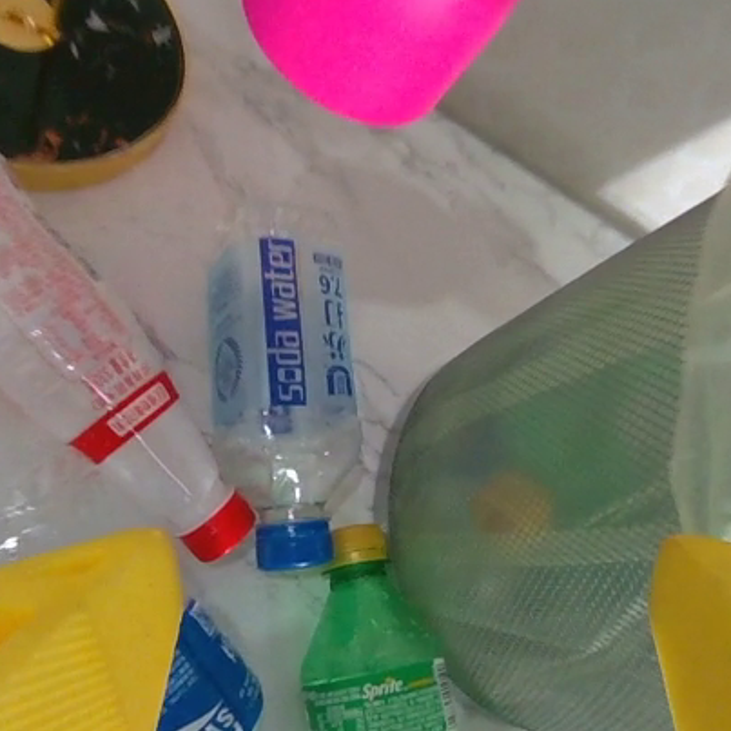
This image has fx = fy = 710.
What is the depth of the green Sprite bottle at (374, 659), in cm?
28.9
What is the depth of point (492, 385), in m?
0.301
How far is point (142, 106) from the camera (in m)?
0.338
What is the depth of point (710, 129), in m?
0.479
